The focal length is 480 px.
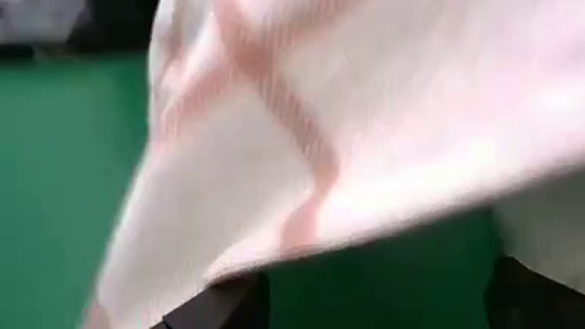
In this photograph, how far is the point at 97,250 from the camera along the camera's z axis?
0.213 metres

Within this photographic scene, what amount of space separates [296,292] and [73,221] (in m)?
0.112

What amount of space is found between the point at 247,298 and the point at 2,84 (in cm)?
30.8

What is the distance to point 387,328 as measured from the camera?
175mm

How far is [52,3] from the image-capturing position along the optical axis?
0.365 metres

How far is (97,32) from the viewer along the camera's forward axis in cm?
33.3

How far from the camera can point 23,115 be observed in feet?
0.977

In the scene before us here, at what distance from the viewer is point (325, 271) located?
196mm

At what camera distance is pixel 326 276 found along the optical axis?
7.66 inches

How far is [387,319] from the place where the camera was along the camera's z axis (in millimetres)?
179

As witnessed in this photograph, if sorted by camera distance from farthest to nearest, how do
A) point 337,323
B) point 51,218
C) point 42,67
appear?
point 42,67
point 51,218
point 337,323

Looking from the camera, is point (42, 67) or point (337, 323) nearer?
point (337, 323)

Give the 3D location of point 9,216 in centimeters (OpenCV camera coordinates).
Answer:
(-13.0, 2.5, 23.2)

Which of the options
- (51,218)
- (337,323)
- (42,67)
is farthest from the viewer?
(42,67)

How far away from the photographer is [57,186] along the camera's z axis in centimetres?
24.7

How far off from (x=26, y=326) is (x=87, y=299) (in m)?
0.022

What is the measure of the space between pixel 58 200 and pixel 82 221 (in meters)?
0.021

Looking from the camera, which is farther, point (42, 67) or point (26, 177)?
point (42, 67)

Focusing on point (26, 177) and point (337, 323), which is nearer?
point (337, 323)

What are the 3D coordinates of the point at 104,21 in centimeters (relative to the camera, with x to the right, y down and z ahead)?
(-12.0, -9.2, 32.9)

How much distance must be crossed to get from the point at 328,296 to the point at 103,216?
0.372 feet

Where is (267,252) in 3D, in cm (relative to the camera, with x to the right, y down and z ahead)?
(-0.5, 1.7, 9.4)

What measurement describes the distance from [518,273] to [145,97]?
26.5 centimetres
